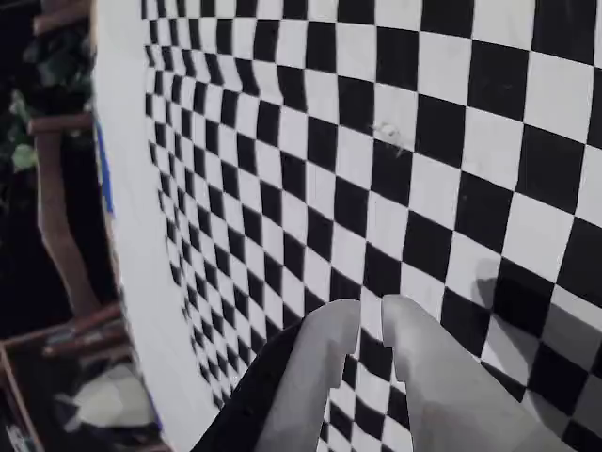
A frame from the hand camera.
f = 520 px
Depth estimate for the surface at <498, 265>, please. (in meters) Number only. 0.151
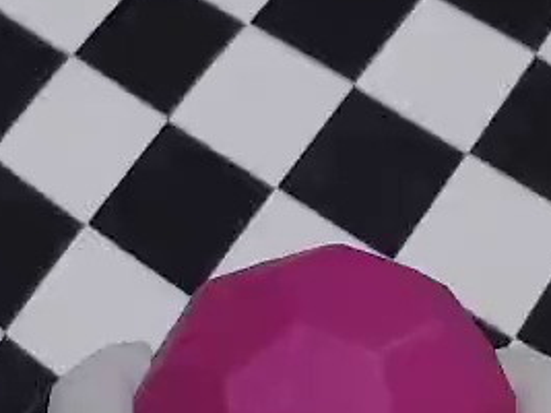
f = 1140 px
Depth estimate for the surface at <415, 58>, please. (in meters) Number only. 0.172
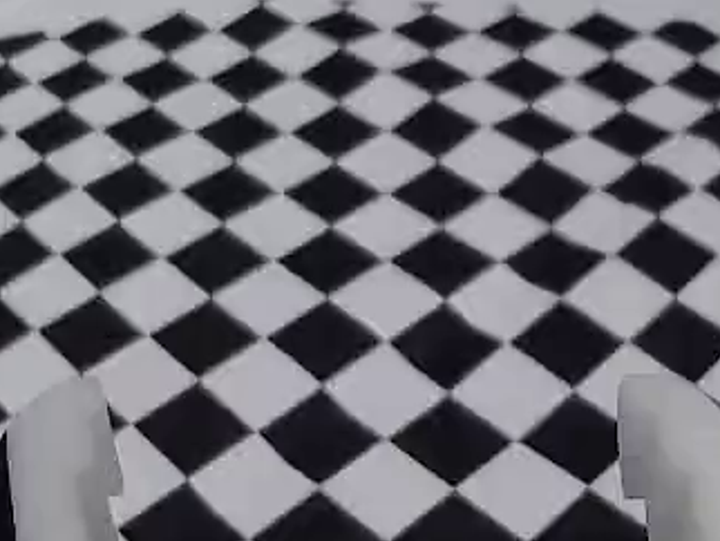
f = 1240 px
Depth estimate for the surface at <334, 347>, please. (in meters) Number only. 0.288
